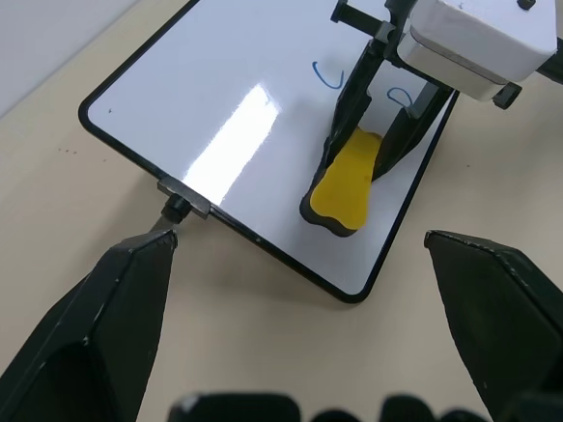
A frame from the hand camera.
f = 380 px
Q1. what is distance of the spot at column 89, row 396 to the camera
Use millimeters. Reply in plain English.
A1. Roughly 61 mm.

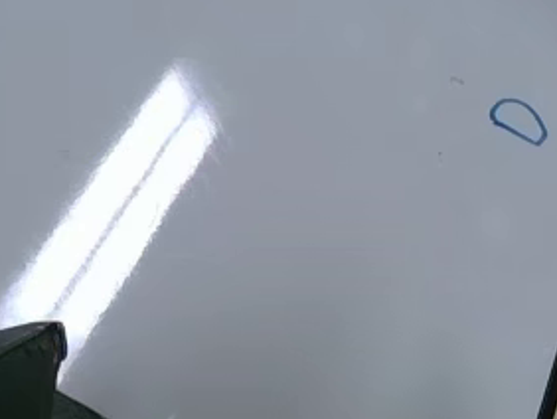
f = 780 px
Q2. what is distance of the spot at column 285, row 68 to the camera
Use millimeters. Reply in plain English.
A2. Roughly 205 mm.

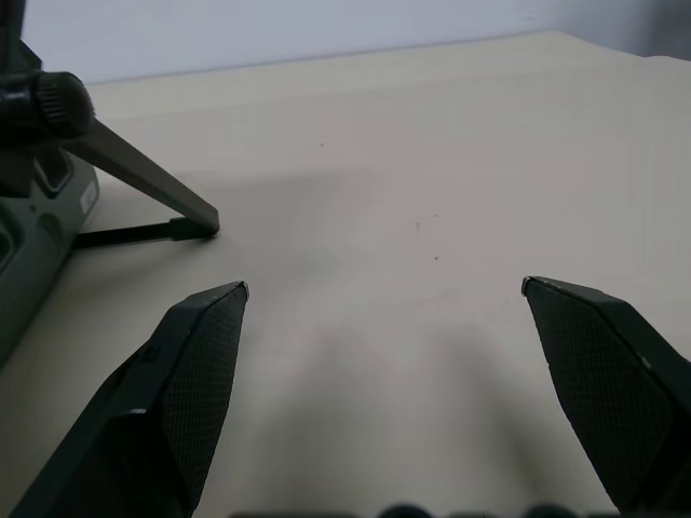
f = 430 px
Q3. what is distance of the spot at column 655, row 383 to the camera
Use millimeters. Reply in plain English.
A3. Roughly 62 mm.

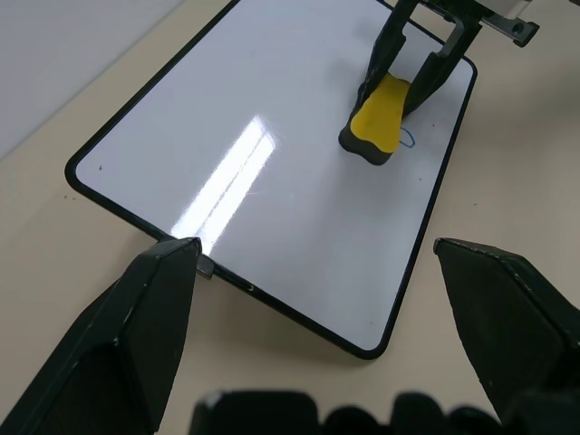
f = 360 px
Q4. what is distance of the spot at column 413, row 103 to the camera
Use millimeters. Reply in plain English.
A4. Roughly 235 mm.

